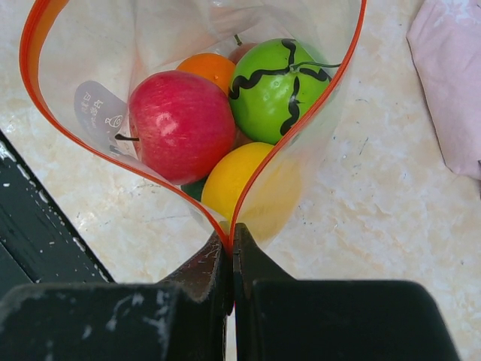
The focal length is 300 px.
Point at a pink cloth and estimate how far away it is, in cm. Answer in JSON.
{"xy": [445, 31], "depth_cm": 33.2}
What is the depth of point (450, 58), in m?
0.329
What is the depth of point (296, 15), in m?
0.347
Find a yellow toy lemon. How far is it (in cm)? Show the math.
Pixel: (229, 176)
Edges: (213, 209), (251, 142)
Size in the image = sqrt((251 - 213)^2 + (209 - 142)^2) = 77 px
Physical size ≈ 5.4 cm
Distance from the camera = focal length * physical size / size in the image = 300 * 5.4 / 77 = 21.0 cm
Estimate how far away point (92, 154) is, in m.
0.324
